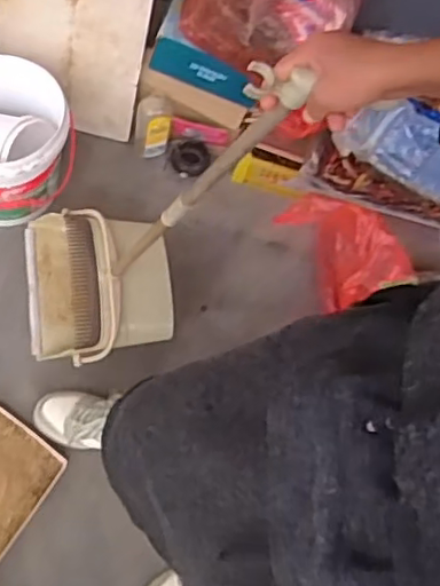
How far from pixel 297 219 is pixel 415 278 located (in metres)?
0.25

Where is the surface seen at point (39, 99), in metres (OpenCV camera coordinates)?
(-0.353, -0.380, 1.301)

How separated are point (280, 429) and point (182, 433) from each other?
253 millimetres

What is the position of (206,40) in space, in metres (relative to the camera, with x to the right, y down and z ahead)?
(-0.026, -0.459, 1.235)

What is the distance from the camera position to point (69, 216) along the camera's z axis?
49.33 inches

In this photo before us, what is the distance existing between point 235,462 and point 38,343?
0.73 meters

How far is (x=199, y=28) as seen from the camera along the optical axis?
1219 mm

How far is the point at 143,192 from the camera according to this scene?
4.800ft

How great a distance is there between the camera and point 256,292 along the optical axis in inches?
57.69

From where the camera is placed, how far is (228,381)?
654mm

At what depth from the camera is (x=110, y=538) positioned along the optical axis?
1.22 m

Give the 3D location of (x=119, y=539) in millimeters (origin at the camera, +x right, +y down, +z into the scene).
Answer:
(-175, 406, 1218)

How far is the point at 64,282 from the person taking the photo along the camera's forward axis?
1.28 meters

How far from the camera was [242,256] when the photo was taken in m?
1.49

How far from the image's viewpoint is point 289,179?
1.51 meters

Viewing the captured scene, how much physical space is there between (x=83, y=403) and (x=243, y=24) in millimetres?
705
